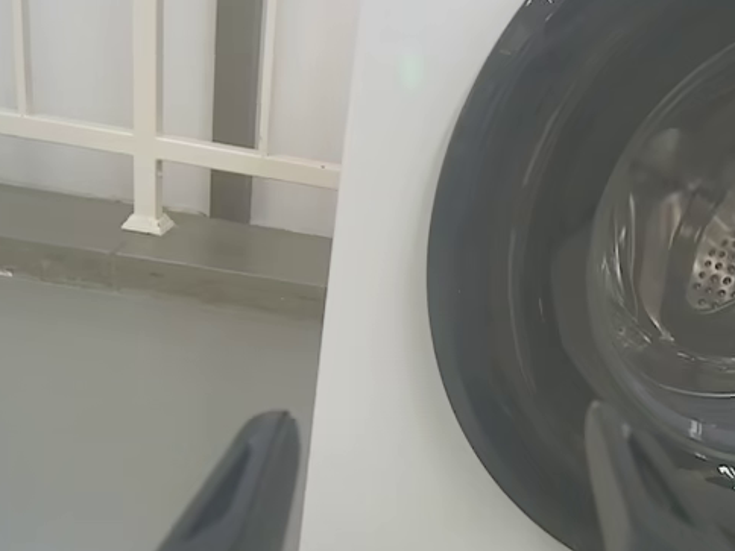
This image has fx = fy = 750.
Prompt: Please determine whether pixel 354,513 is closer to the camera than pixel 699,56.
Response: no

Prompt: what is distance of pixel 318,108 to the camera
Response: 1157 mm

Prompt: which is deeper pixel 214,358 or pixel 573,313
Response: pixel 214,358

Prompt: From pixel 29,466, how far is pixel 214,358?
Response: 276 mm

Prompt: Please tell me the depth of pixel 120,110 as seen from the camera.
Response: 1209 mm

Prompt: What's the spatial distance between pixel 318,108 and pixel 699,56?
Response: 825 mm

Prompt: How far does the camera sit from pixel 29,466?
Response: 837 mm

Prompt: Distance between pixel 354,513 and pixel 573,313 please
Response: 202 mm

